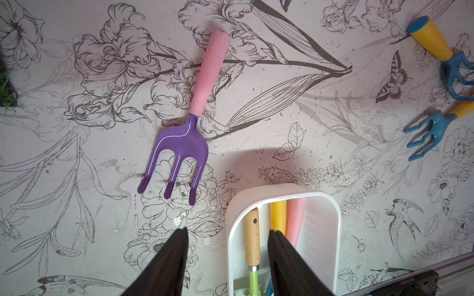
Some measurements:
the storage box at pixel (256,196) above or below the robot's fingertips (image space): Above.
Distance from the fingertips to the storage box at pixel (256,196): 5.0 inches.
